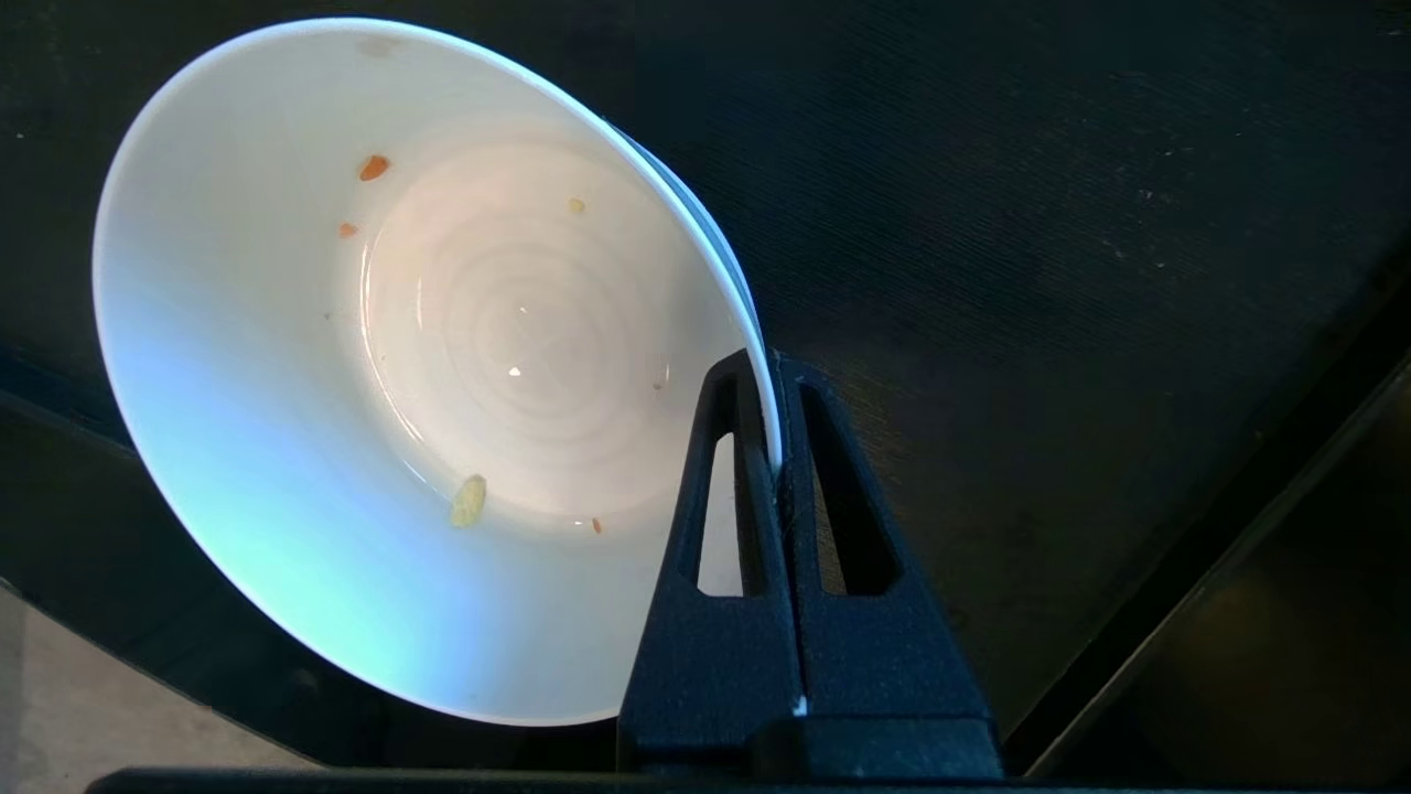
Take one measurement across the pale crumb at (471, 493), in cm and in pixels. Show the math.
True size ~ 1.4 cm
Endpoints: (459, 528), (478, 474)
Size in pixels = sqrt((478 - 459)**2 + (528 - 474)**2) = 57 px
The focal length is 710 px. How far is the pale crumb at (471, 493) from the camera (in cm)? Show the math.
Distance = focal length * true size / size in pixels = 710 * 1.4 / 57 = 17.4 cm
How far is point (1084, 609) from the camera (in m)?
0.183
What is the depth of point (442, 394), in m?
0.172
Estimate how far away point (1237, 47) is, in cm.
13.7
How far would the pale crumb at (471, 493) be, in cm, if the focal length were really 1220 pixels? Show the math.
Distance = focal length * true size / size in pixels = 1220 * 1.4 / 57 = 30.0 cm
